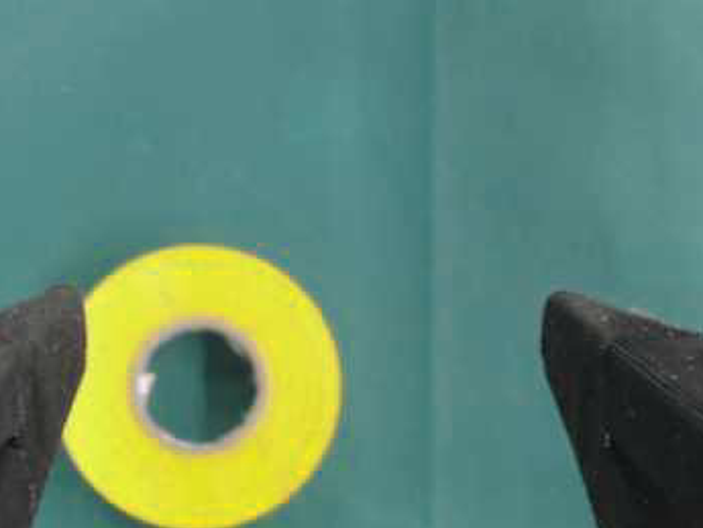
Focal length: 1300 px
Input: the depth at pixel 143,449? A rough figure will do. Tell me briefly.
Output: Roughly 0.34 meters from the viewpoint.
Input: Let me know the depth of pixel 343,68. A rough figure will do. Answer in a sentence.
Output: Pixel 343,68 sits about 0.37 meters away.
Input: Please report the distance between the lens and pixel 251,480. A rough figure will do. Tell me briefly.
Output: About 0.34 meters.
Input: From the camera, how far is pixel 247,107? A rough figure will do. Tell me briefly.
Output: 0.37 meters, roughly.
Input: Figure out whether pixel 357,235 or pixel 612,490 is nearer the camera. Answer in a sentence.
Output: The closer one is pixel 612,490.
Input: Estimate the camera's range to pixel 410,229. A rough figure will do. Tell me briefly.
Output: Close to 0.37 meters.
